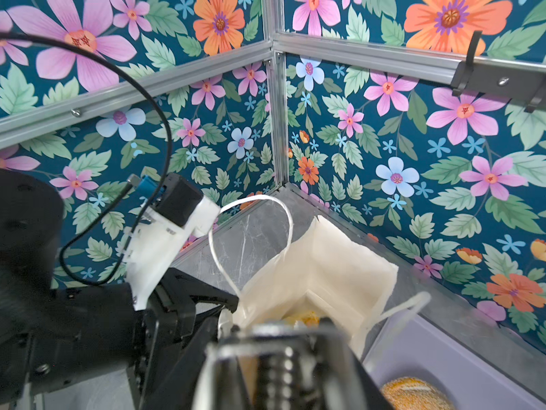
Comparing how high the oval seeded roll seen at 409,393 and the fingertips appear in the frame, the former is lower.
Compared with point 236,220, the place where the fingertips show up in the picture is lower.
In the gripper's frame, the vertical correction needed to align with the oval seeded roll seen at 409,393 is 31 cm down.
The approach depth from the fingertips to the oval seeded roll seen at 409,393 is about 12 cm.
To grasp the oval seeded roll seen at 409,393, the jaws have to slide right.
